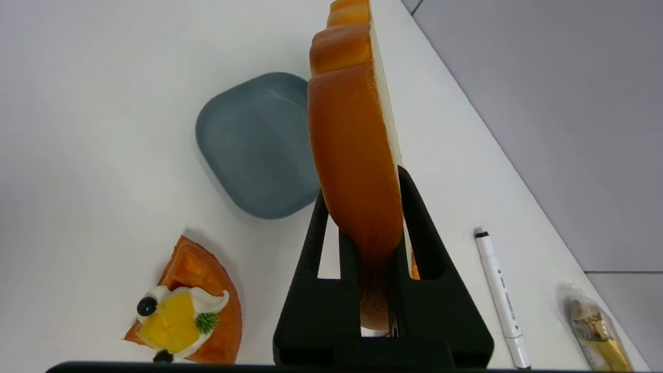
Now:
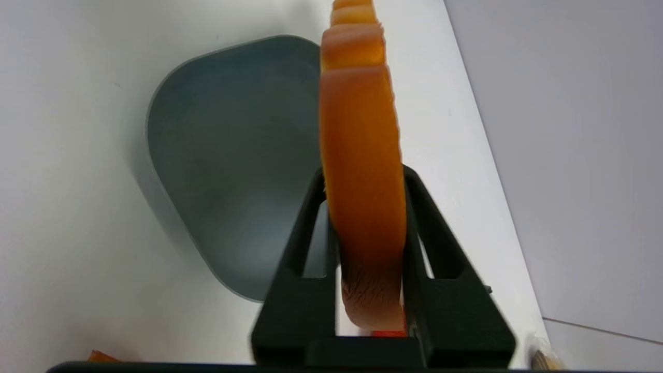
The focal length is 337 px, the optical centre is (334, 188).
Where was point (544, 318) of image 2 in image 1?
[585, 271]
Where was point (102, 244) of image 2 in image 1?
[185, 193]
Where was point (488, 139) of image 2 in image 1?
[479, 113]
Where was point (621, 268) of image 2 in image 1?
[624, 201]
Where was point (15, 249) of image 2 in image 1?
[151, 194]
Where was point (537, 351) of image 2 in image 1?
[574, 301]
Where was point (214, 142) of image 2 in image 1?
[237, 139]
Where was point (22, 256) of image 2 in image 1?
[154, 197]
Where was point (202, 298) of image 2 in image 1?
[237, 223]
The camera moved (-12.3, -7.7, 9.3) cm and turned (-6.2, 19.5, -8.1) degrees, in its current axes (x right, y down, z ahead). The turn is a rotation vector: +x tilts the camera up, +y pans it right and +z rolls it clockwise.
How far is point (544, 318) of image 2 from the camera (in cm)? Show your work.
Same point in image 1: (585, 271)
Lens distortion: small
Corrected for the turn = (585, 271) rotated by (6.2, -19.5, 8.1) degrees = (426, 244)
Disparity in x = 426 − 544 = -118 px
Pixels from centre = 426 − 334 = 92 px
Depth = (focal length × move right − pixels from centre × move ahead) / disparity = (337 × (-12.3) − 92 × 9.3) / (-118) = (-4145.1 − 855.6) / (-118) = -5000.7 / (-118) = 42.4 cm
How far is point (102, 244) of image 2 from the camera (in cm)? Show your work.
Same point in image 1: (185, 193)
Lens distortion: small
Corrected for the turn = (185, 193) rotated by (6.2, -19.5, 8.1) degrees = (18, 116)
Disparity in y = 116 − 244 = -128 px
Pixels from centre = 116 − 188 = -72 px
Depth = (focal length × move down − pixels from centre × move ahead) / disparity = (337 × (-7.7) − (-72) × 9.3) / (-128) = (-2594.9 − (-669.6)) / (-128) = -1925.3 / (-128) = 15.0 cm
